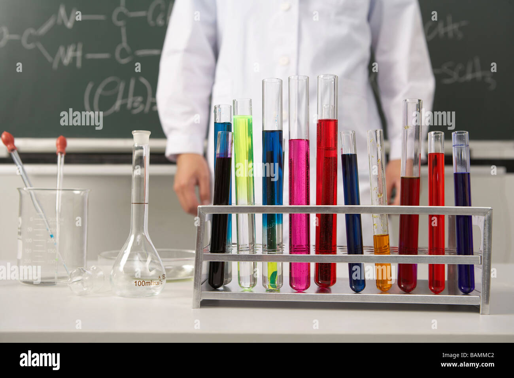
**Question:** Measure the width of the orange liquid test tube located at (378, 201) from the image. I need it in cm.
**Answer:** 1.3

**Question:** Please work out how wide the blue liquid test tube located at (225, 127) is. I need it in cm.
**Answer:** 1.9

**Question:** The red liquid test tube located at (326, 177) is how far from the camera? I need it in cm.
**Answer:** 59.7

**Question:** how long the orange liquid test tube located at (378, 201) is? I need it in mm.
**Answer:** 148

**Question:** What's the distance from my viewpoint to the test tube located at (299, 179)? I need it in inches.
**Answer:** 23.6

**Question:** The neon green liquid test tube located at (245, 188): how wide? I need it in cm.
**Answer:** 1.6

